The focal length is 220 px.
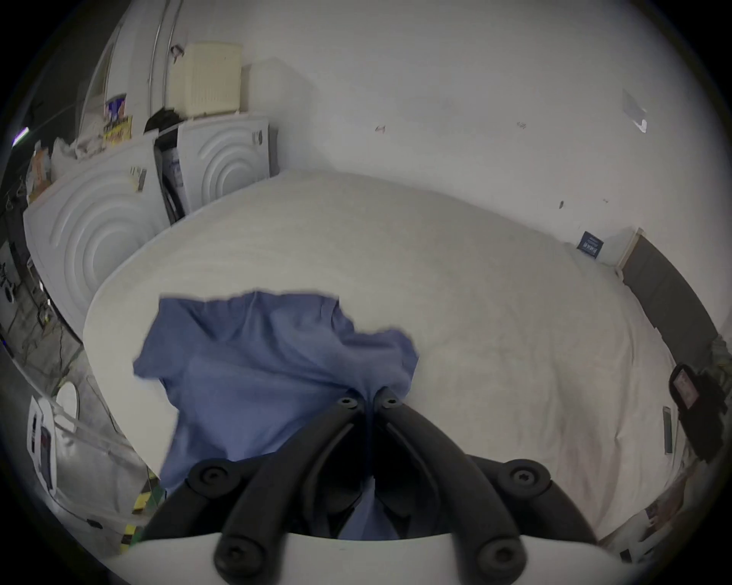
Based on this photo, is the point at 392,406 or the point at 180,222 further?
the point at 180,222

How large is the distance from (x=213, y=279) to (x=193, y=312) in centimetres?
10.6

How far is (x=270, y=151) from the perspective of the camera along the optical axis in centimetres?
108.7

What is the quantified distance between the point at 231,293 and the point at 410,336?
0.301 m

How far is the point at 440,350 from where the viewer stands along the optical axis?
0.954 ft

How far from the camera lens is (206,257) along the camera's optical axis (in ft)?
1.273

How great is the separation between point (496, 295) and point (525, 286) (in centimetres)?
12.4

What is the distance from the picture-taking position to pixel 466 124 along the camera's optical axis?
0.723m

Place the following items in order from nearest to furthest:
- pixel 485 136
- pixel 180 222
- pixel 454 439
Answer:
pixel 454 439
pixel 180 222
pixel 485 136

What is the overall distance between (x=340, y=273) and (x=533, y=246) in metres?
0.712

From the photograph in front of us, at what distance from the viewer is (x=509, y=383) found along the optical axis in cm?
25.4

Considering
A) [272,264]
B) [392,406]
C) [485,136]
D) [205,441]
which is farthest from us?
[485,136]

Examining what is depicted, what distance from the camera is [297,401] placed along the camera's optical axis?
186mm

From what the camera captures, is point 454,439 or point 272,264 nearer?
point 454,439

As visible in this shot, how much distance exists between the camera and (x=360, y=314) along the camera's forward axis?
1.069 feet

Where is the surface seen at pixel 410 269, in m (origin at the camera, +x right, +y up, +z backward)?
(0.085, 0.046, -0.417)

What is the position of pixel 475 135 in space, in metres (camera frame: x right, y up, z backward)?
(0.497, 0.722, -0.738)

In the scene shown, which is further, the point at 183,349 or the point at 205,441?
the point at 183,349

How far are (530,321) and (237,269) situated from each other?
577 mm

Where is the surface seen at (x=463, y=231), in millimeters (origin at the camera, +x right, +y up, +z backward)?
(292, 186, -597)

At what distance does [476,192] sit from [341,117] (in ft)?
2.561

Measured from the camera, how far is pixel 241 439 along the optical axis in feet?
0.495

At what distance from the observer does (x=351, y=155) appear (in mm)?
994
